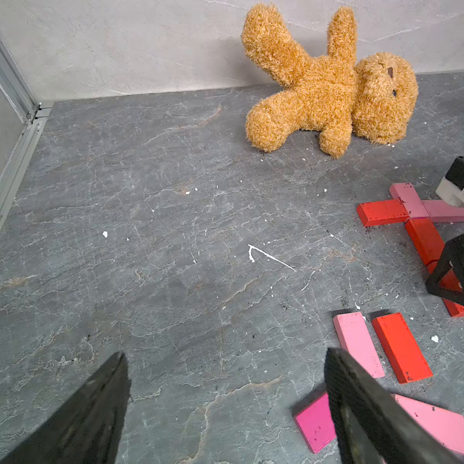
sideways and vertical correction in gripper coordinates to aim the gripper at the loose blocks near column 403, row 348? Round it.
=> right by 7 in, down by 6 in
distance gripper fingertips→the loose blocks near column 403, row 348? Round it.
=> 10 in
